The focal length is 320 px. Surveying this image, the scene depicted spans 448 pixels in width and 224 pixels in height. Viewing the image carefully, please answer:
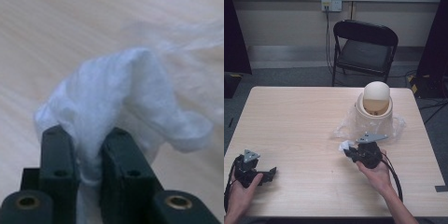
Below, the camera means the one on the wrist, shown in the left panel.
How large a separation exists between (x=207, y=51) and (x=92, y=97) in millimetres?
171

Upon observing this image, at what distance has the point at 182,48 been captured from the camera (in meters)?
0.251

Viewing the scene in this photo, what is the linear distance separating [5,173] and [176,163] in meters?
0.101

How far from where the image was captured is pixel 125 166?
8.1cm

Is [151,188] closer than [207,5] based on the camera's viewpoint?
Yes

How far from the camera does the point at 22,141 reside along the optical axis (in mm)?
197

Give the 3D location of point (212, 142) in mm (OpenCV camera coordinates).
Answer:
(59, 19, 201)

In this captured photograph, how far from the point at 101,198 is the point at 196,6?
0.234 meters

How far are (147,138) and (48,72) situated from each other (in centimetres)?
14.0

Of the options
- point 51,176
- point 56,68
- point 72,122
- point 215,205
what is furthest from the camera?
point 56,68

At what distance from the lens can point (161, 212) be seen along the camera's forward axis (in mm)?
68

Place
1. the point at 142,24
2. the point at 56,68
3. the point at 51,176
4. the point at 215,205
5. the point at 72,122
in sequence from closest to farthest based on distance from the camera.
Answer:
the point at 51,176 < the point at 72,122 < the point at 215,205 < the point at 56,68 < the point at 142,24

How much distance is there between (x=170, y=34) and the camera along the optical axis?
0.263 meters

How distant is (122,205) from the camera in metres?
0.077

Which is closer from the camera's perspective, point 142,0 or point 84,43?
point 84,43

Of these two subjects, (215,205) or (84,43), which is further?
(84,43)

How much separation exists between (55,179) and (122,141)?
2.8cm

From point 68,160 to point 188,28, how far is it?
0.212 m

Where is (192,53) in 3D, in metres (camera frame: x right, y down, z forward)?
(0.057, -0.042, 0.249)

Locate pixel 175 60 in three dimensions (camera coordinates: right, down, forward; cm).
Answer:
(4.4, -3.6, 24.2)

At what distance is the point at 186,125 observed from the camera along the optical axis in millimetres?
108

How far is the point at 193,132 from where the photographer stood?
10.7 centimetres

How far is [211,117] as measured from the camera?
0.699 feet
